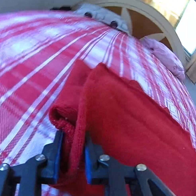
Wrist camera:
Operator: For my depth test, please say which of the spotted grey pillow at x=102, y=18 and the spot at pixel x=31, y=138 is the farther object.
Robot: The farther one is the spotted grey pillow at x=102, y=18.
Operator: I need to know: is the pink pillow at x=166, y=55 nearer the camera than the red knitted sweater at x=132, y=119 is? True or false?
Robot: false
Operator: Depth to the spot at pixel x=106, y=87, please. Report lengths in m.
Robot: It's roughly 0.21 m from the lens.
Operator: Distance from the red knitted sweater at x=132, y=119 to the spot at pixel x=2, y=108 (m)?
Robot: Roughly 0.19 m in a straight line.
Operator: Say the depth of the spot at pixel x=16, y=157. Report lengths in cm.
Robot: The spot at pixel x=16, y=157 sits about 9 cm away.
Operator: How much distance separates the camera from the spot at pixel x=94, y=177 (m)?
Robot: Close to 0.06 m.
